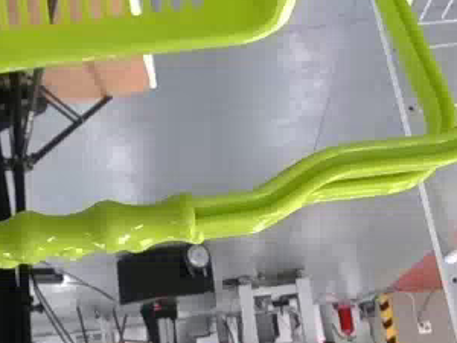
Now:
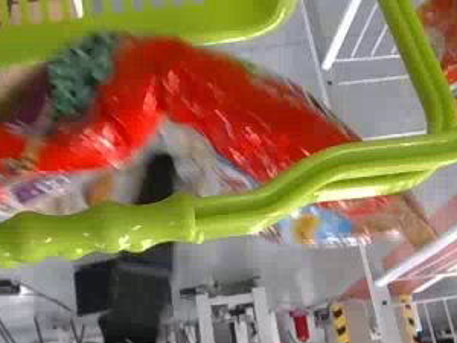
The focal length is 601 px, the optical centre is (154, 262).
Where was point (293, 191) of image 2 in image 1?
moved
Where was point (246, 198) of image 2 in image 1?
moved
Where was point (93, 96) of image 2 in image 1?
moved
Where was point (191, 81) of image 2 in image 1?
moved
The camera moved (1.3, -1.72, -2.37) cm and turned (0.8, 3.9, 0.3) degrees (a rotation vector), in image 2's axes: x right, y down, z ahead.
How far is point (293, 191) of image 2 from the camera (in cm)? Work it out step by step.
Same point in image 1: it moved, so can't triangulate
Depth by eye ≈ 15.3 cm
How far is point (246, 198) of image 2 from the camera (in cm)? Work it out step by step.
Same point in image 1: it moved, so can't triangulate
Depth by eye ≈ 15.3 cm
